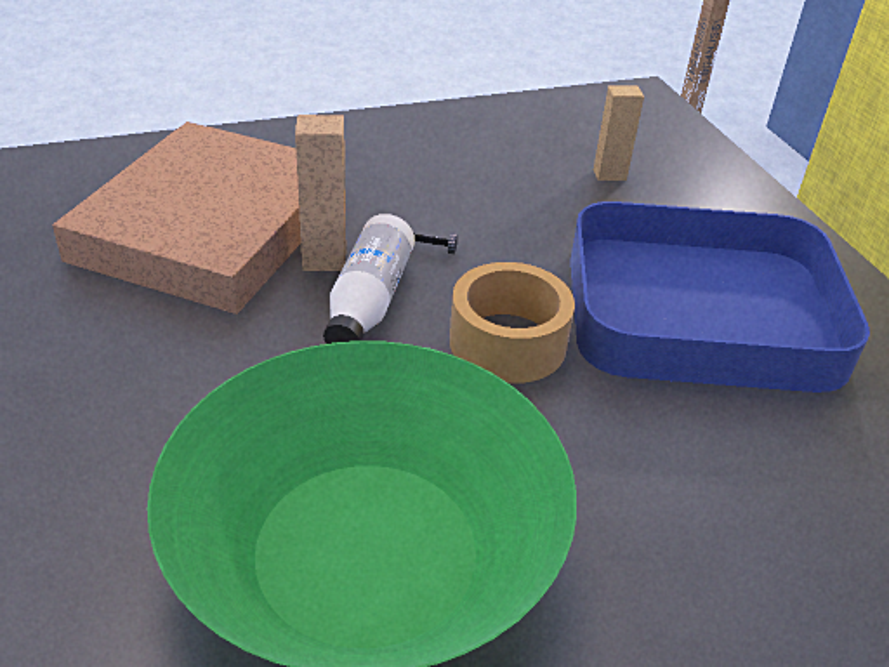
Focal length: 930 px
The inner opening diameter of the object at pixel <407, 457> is 25.5 centimeters.
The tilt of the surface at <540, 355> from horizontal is 90 degrees.
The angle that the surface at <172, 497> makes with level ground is 55 degrees.
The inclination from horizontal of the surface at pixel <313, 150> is 90 degrees.
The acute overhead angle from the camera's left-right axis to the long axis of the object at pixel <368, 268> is 78 degrees.
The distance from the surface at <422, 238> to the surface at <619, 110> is 24.9 centimeters.
